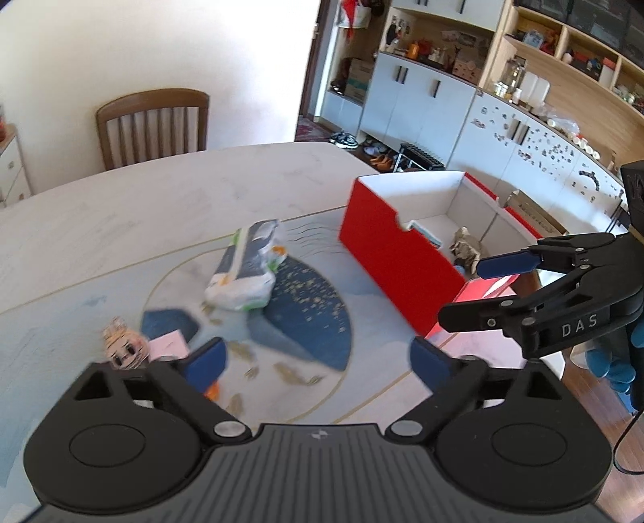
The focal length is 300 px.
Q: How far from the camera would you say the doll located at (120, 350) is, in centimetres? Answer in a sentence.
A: Along the camera's viewing axis, the doll located at (120, 350) is 24.2 cm out.
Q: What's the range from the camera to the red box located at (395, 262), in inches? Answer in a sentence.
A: The red box located at (395, 262) has a depth from the camera of 14.6 in.
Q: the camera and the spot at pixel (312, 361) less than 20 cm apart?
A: no
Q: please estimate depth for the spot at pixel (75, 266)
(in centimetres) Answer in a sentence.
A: The depth of the spot at pixel (75, 266) is 32.5 cm.
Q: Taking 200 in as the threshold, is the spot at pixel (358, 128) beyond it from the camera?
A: no
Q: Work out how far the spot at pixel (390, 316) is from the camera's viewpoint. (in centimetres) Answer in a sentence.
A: Measured from the camera, the spot at pixel (390, 316) is 37.6 cm away.
